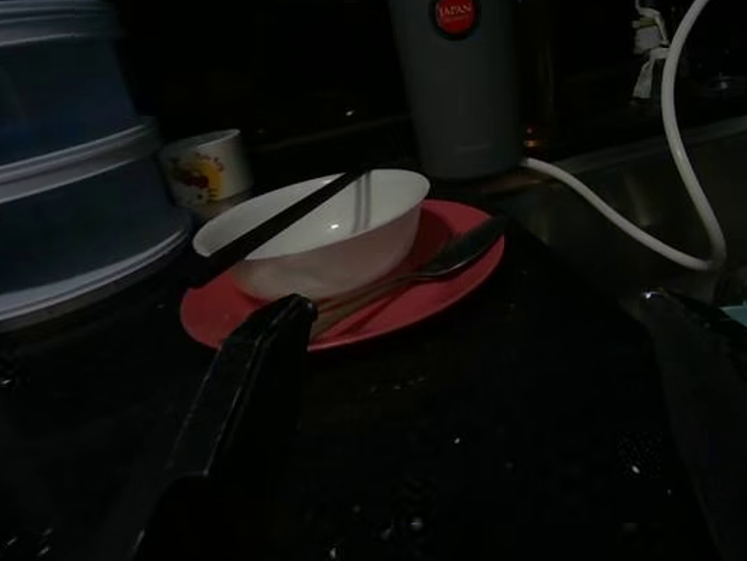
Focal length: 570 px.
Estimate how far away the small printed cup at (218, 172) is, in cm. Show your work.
Physical size ~ 7.7 cm
Endpoints: (170, 185), (248, 164)
Size in the image = sqrt((248 - 170)**2 + (185 - 164)**2) = 81 px
Distance = focal length * physical size / size in the image = 570 * 7.7 / 81 = 54.2 cm
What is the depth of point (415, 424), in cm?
23.8
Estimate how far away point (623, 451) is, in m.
0.204
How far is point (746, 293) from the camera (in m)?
0.584
